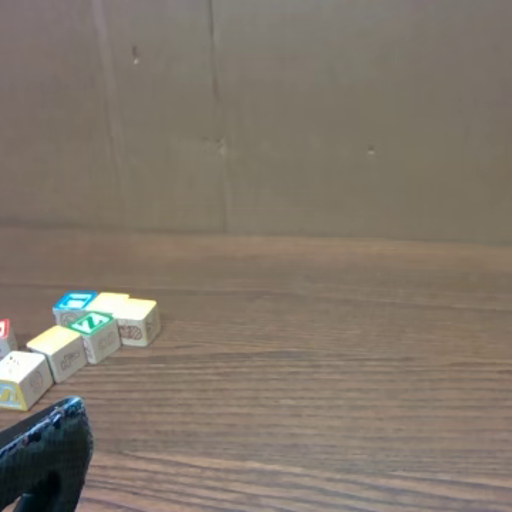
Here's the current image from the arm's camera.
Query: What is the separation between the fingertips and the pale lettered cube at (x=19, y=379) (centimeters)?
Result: 32.3
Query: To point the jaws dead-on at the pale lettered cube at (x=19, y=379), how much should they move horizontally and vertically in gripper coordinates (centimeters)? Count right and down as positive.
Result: [-21.3, 14.9]
